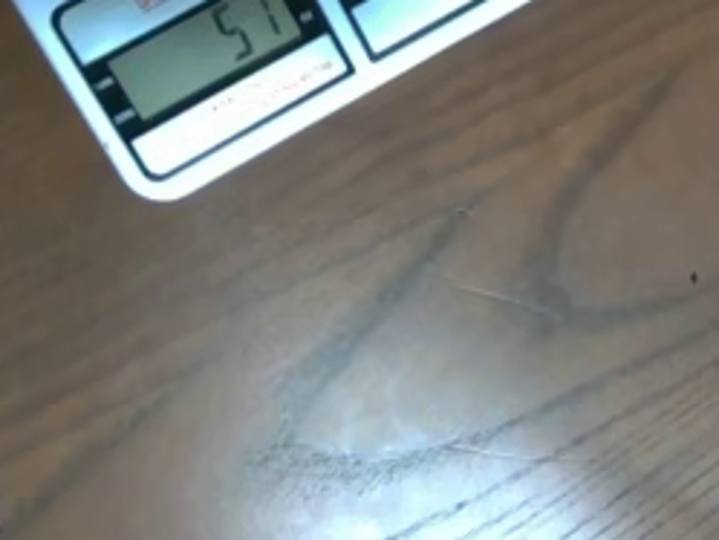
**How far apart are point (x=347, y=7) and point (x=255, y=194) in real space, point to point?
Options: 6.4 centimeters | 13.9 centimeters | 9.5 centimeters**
6.4 centimeters

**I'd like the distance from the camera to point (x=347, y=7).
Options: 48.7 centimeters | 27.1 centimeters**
27.1 centimeters

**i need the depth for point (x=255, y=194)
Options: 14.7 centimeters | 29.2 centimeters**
29.2 centimeters

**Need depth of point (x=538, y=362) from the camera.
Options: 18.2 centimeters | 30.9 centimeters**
30.9 centimeters

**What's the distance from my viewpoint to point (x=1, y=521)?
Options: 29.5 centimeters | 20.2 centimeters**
29.5 centimeters

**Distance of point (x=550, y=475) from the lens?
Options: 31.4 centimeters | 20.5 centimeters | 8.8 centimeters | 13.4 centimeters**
31.4 centimeters

